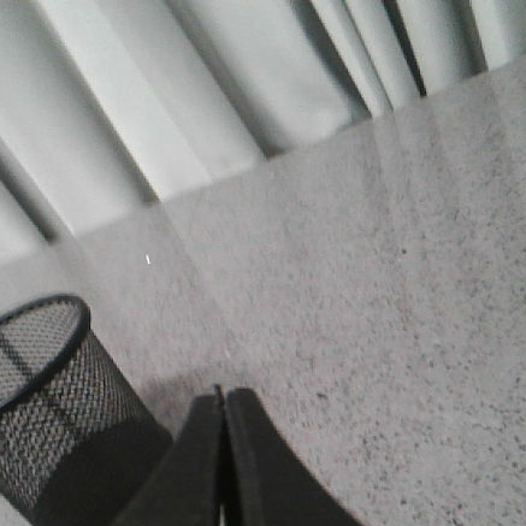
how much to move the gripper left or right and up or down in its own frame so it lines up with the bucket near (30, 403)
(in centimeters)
Move the gripper 7.8 cm left and 6.1 cm down.
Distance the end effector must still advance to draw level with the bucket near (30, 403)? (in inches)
That'd be 4.3 in.
